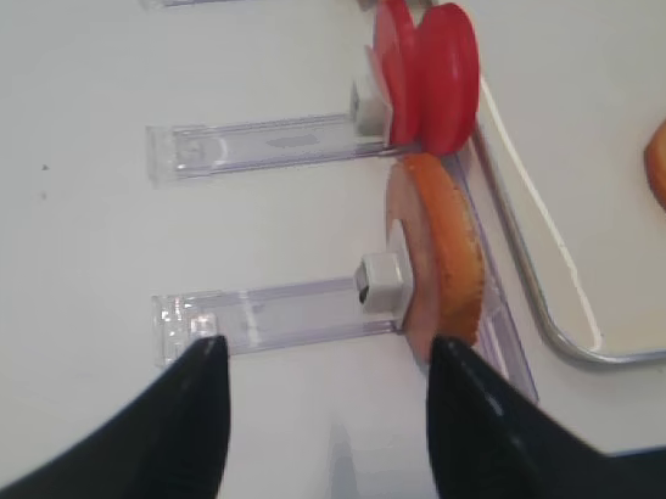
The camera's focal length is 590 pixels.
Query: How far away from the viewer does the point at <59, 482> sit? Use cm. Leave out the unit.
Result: 7.0
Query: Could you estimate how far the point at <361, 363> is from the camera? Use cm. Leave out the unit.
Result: 31.3
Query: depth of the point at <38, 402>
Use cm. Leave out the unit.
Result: 29.8
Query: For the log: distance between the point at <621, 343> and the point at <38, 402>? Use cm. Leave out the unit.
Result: 30.0
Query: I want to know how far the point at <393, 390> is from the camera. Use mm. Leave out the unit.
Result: 308
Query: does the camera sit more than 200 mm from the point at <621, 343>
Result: yes
